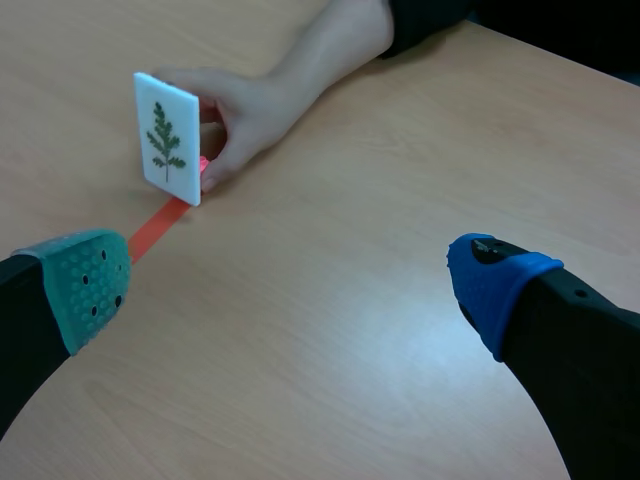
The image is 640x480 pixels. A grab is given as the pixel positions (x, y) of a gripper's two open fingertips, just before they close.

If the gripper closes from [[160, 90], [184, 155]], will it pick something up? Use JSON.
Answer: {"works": false, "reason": "slips"}

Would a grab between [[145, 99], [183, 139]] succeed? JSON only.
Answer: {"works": false, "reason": "slips"}

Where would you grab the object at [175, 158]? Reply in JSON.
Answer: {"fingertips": [[126, 108], [218, 132]]}

